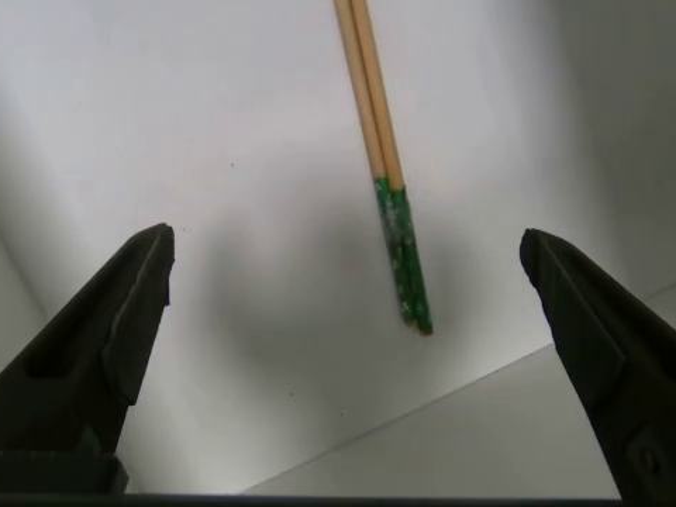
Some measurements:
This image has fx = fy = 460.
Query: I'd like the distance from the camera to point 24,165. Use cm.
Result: Somewhere near 18.8 cm.
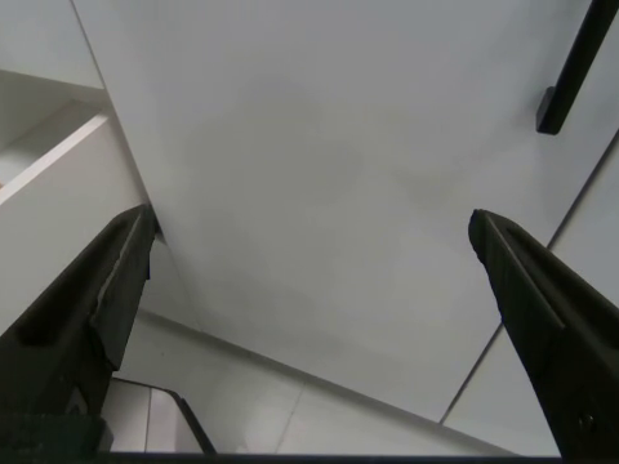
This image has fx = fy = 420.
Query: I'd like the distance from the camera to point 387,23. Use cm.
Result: Somewhere near 25.2 cm.
